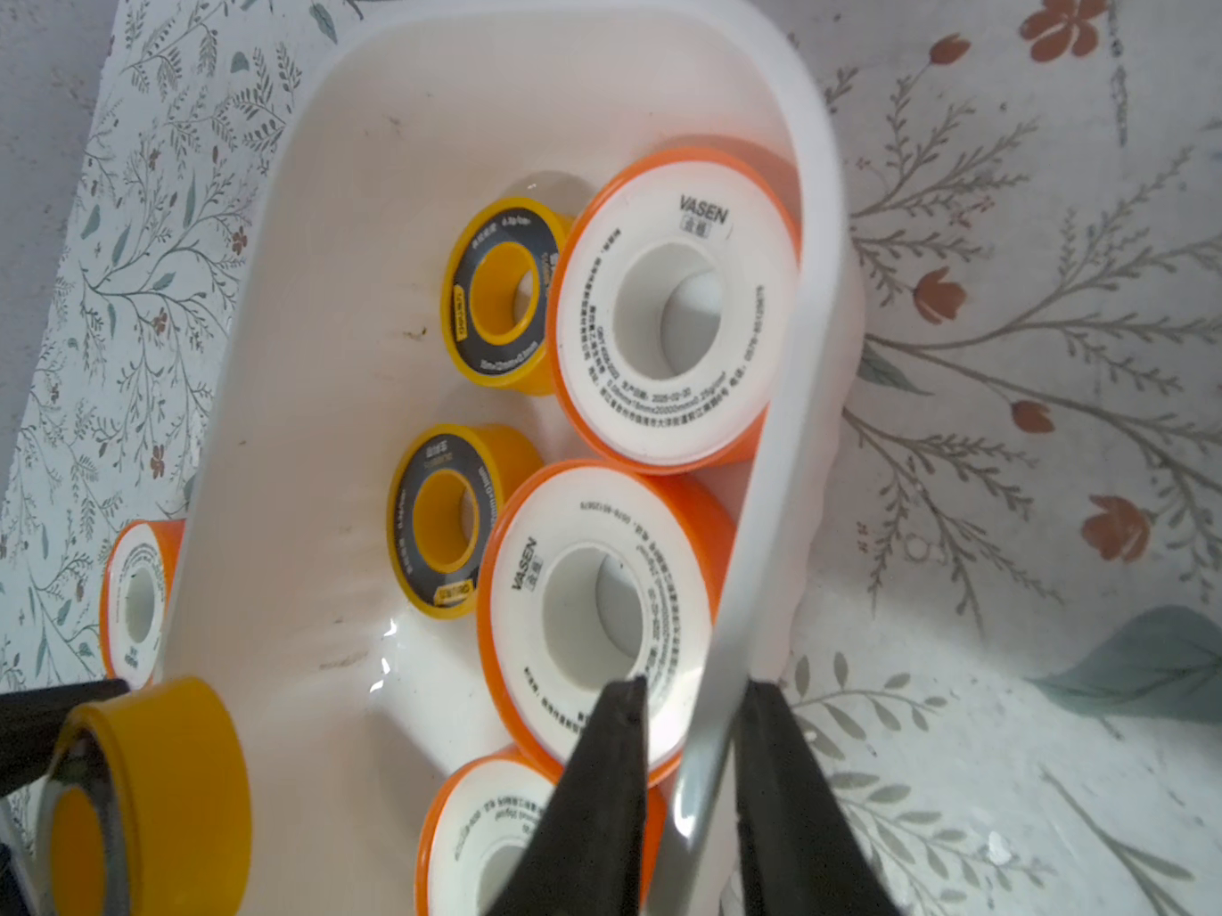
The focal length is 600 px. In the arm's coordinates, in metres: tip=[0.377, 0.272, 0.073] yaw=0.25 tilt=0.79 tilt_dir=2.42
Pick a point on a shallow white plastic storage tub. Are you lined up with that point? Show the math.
Shallow white plastic storage tub: at (395, 133)
Where the gripper would land if it went straight down: (691, 720)
Error right in the image ≈ -0.098 m
Error up in the image ≈ 0.124 m
Image right, in the arm's axes = (cos(yaw), sin(yaw)) = (cos(0.25), sin(0.25)) = (0.969, 0.247)
Image up, in the arm's axes = (-sin(yaw), cos(yaw)) = (-0.247, 0.969)
Move = error right × image right + error up × image up = -0.098 × (0.969, 0.247) + 0.124 × (-0.247, 0.969) = (-0.126, 0.096) m
Goal = tip + move = (0.377, 0.272) + (-0.126, 0.096) = (0.251, 0.368) m
Length of the move = √((-0.126)² + 0.096²) = 0.158 m
Lined up (within 0.02 m)? 0.158 ≥ 0.02, so no
